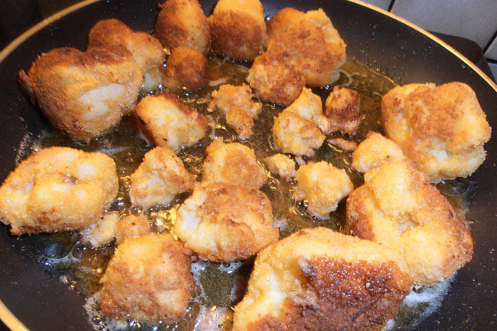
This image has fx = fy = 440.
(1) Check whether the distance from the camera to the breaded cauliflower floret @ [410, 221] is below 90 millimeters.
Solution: no
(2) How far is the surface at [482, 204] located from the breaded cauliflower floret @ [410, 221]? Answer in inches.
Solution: 2.3 inches
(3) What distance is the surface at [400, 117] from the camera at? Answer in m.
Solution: 0.245 meters
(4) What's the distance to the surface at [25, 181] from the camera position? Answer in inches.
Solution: 7.4 inches
